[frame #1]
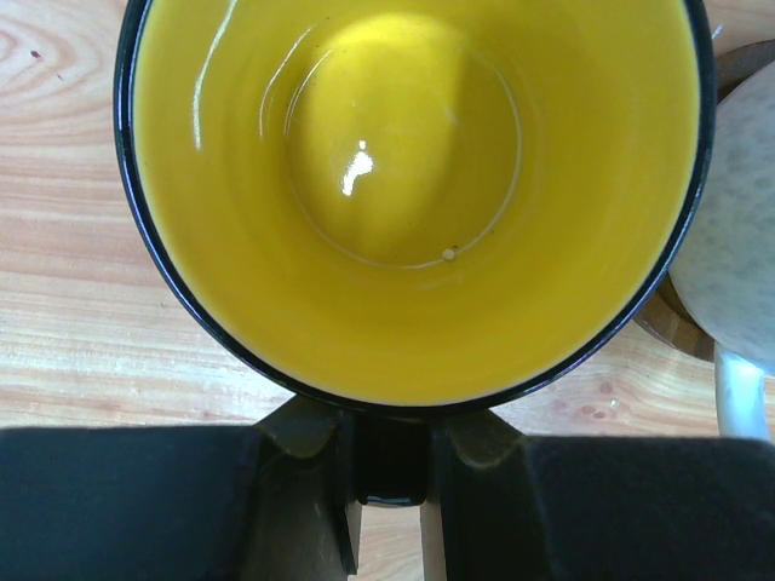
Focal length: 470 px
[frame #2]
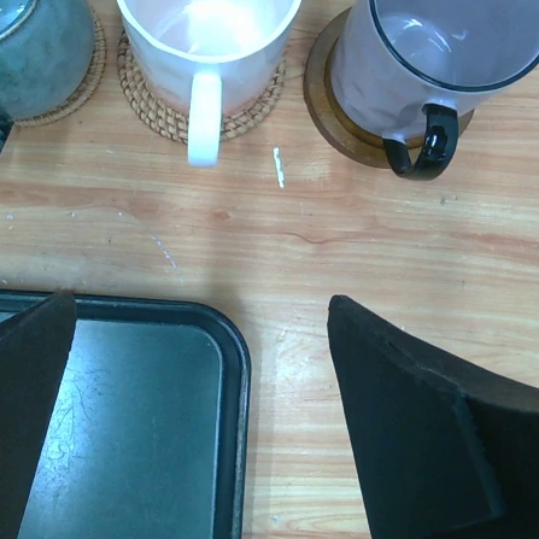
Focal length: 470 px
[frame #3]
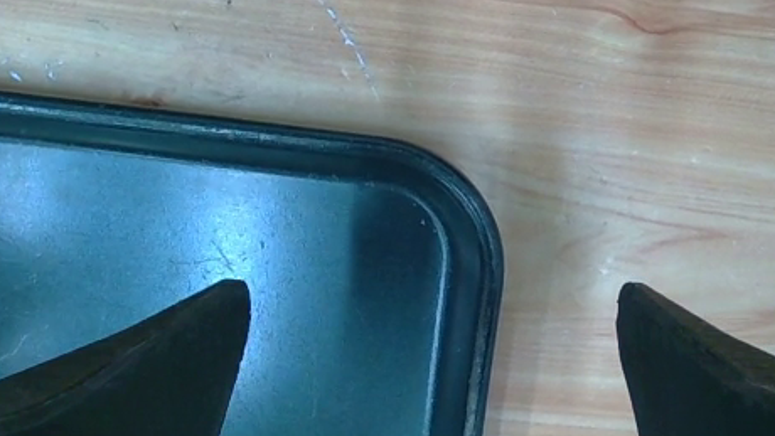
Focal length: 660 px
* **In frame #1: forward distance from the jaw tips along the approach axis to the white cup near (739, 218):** 0.5 centimetres.
